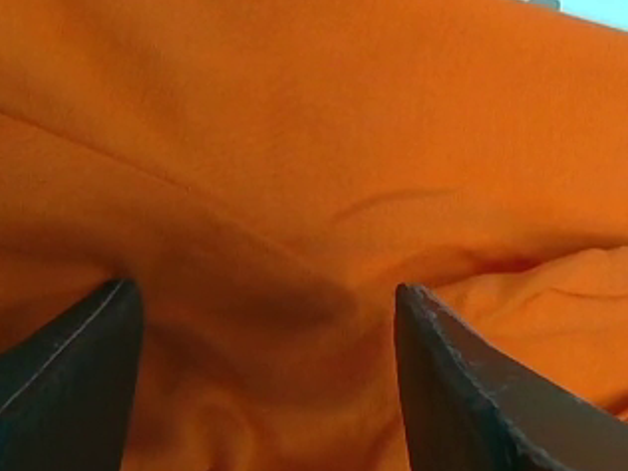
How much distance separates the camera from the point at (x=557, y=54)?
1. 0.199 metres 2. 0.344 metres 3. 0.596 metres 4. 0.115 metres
1. 0.199 metres
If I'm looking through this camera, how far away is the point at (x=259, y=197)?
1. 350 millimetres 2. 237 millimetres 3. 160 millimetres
3. 160 millimetres
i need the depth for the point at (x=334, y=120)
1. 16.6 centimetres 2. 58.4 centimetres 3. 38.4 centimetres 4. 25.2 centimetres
1. 16.6 centimetres
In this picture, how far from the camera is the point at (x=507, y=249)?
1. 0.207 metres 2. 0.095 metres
1. 0.207 metres
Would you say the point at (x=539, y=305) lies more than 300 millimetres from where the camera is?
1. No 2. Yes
1. No
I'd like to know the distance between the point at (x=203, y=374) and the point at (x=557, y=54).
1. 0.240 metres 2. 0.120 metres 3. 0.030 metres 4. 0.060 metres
2. 0.120 metres
